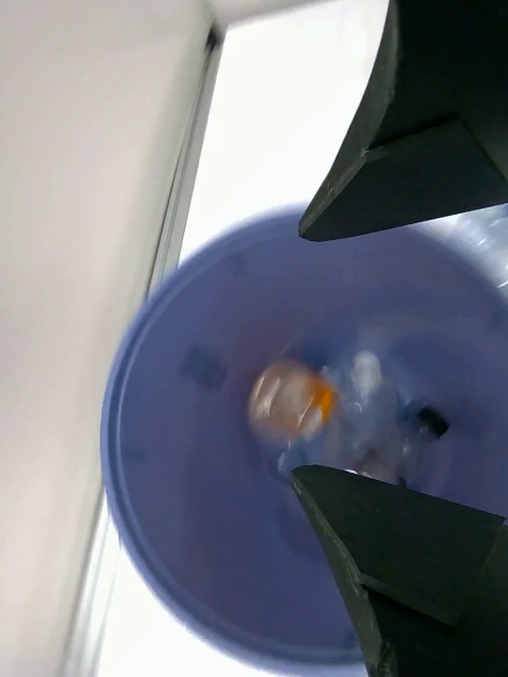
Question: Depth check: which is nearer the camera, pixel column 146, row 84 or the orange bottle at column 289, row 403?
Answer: orange bottle at column 289, row 403

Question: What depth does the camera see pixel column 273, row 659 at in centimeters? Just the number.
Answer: 19

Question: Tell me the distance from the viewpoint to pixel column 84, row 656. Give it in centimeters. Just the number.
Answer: 49

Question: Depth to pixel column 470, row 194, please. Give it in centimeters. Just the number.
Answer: 10

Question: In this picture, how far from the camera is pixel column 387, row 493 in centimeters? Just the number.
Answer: 13

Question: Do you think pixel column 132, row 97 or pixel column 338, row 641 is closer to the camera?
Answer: pixel column 338, row 641

